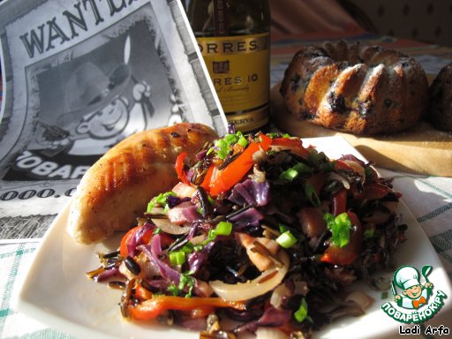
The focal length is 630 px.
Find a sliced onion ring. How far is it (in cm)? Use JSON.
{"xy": [254, 283], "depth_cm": 42.5}
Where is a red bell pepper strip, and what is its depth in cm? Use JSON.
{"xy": [177, 305], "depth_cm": 42.4}
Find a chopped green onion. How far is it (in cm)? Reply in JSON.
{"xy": [339, 228], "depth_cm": 44.6}
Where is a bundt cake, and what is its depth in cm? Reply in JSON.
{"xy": [356, 88], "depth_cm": 67.4}
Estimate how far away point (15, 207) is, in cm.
60.4
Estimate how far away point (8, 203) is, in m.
0.61
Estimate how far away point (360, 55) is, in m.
0.78
